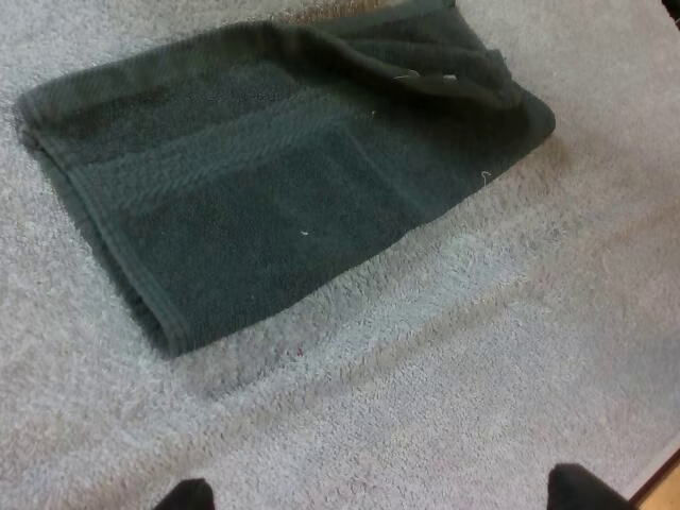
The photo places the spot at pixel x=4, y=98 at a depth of 0.269 meters.
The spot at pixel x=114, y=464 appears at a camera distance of 0.250 meters.
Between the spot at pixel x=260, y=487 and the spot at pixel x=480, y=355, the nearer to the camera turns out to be the spot at pixel x=260, y=487.
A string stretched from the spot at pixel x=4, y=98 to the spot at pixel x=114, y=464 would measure 0.156 meters.
